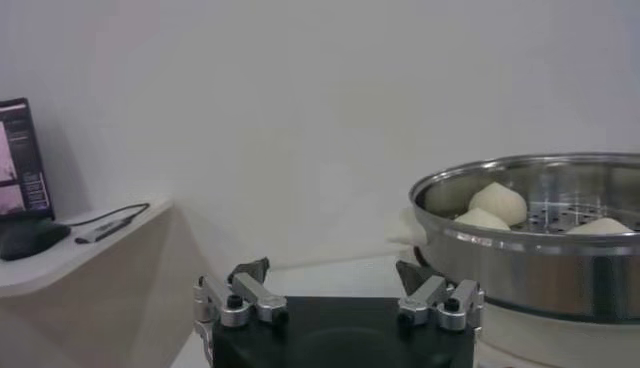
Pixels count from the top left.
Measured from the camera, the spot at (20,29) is 65.2 centimetres away.
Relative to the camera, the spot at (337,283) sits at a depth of 63.2 centimetres.
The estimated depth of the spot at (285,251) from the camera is 71.3 centimetres.
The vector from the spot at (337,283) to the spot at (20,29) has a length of 80.1 centimetres.
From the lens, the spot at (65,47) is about 65.4 centimetres away.
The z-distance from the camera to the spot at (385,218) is 68.7 centimetres.
